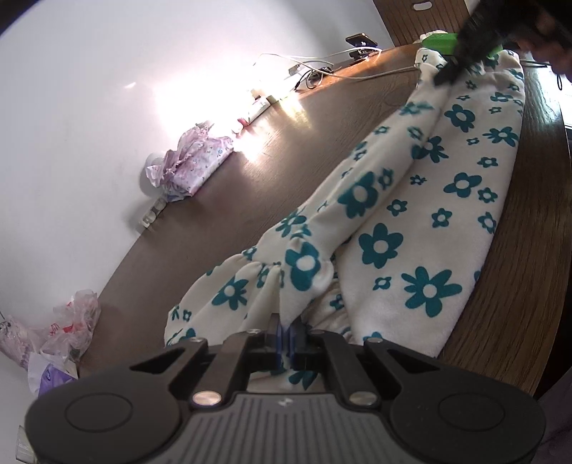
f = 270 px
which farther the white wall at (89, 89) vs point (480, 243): white wall at (89, 89)
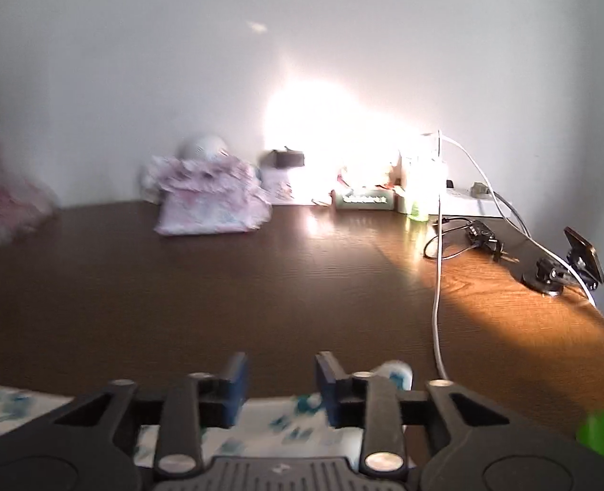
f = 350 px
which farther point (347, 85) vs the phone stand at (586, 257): point (347, 85)
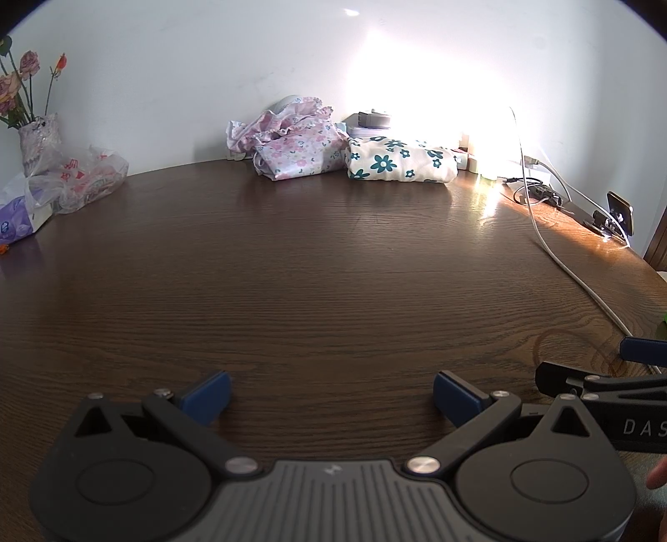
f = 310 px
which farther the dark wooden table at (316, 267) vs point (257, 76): point (257, 76)
